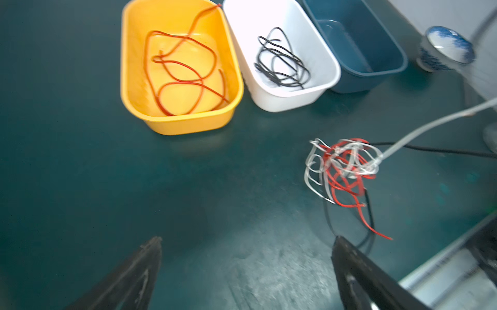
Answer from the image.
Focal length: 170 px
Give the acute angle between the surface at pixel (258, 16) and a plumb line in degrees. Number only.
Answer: 13
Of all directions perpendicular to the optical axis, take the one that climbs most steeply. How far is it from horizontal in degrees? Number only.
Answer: 23
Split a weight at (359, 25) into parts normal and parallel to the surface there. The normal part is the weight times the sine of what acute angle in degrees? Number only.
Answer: 6
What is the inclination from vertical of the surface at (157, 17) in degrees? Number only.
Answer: 9
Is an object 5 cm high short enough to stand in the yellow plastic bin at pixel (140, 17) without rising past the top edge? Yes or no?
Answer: yes
